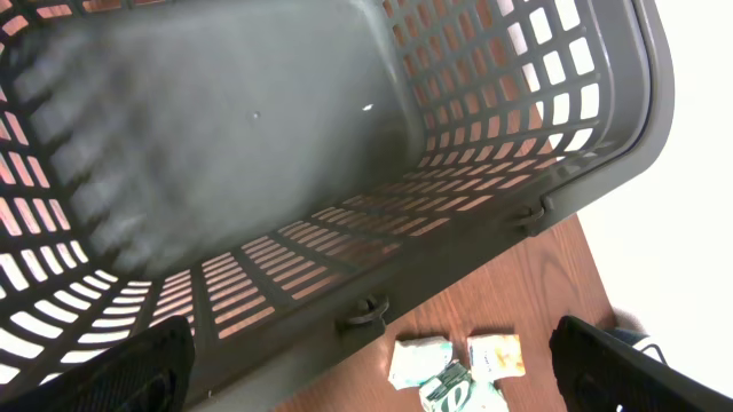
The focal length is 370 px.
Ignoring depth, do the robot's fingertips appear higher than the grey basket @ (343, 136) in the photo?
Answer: No.
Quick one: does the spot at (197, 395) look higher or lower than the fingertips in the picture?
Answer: In the picture, the spot at (197, 395) appears lower than the fingertips.
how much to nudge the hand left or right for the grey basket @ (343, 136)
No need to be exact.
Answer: 1in to the left, approximately.
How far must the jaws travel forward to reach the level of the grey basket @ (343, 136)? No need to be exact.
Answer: Something like 13in.
